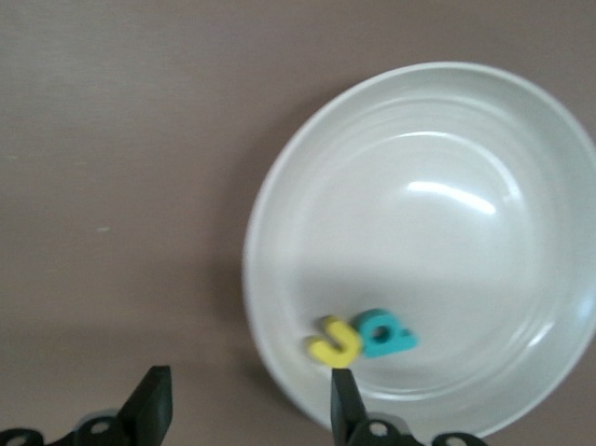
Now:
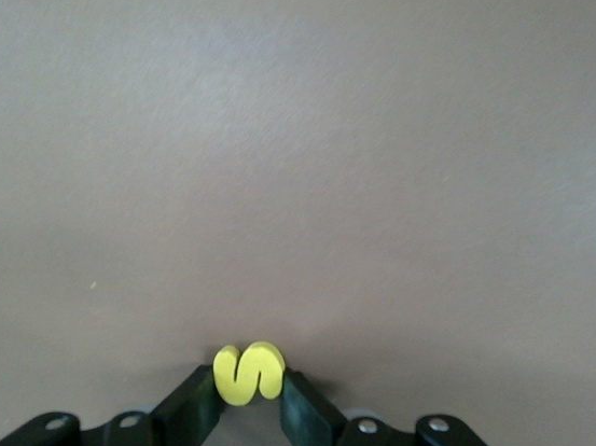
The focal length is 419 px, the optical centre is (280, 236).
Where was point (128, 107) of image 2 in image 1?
out of view
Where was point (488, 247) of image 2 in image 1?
out of view
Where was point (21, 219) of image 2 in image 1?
out of view
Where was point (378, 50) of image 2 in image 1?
out of view
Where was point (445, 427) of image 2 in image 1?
on the gripper
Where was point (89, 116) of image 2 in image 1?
out of view
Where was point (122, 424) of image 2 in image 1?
on the gripper
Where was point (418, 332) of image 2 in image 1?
out of view
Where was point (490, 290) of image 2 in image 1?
out of view
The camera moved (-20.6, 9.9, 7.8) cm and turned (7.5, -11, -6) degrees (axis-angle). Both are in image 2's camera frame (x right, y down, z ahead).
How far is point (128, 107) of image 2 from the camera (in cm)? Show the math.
In image 1: out of view, so can't triangulate
Depth by eye ≈ 15.8 cm
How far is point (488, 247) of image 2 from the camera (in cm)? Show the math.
In image 1: out of view, so can't triangulate
Depth by eye ≈ 15.0 cm
